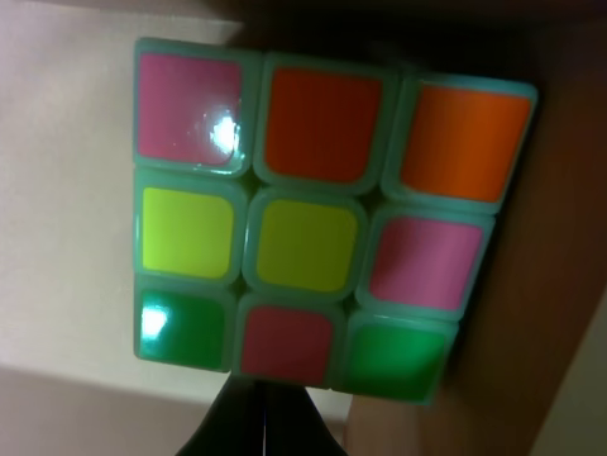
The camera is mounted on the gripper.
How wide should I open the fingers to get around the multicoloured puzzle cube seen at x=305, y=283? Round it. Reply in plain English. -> Maybe 5 centimeters.
